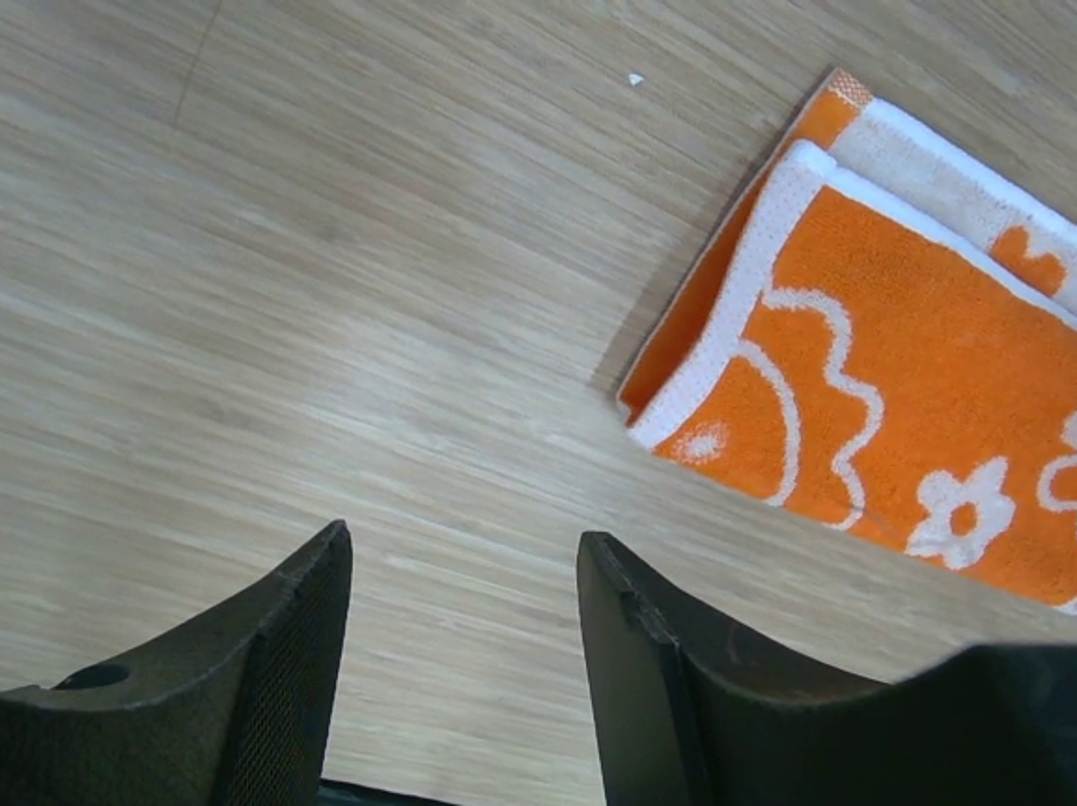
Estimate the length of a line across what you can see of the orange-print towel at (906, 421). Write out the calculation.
Actual span ≈ 10.7 cm
Edge pixels: (848, 528), (995, 260)
Span in pixels = √((995 - 848)² + (528 - 260)²) = 306 px
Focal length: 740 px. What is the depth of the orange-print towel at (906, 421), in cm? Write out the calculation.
Distance = focal length · actual span / span in pixels = 740 · 10.7 / 306 = 25.9 cm
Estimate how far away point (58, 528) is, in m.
0.248
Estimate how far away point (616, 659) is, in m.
0.108
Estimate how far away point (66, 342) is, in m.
0.220
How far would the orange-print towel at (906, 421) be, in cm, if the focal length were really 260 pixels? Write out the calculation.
Distance = focal length · actual span / span in pixels = 260 · 10.7 / 306 = 9.1 cm
